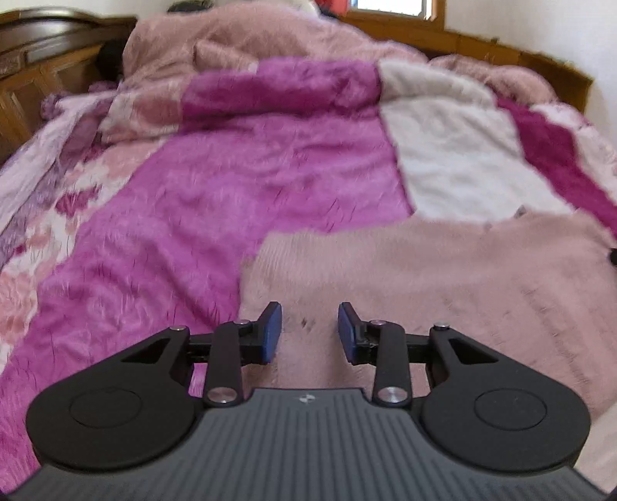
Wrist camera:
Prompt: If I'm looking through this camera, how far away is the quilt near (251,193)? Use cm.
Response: 33.2 cm.

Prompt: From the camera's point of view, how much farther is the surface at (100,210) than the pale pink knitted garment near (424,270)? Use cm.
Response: 9.5 cm.

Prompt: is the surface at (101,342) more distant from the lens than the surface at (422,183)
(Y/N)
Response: N.

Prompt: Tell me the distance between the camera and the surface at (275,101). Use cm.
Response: 48.7 cm.

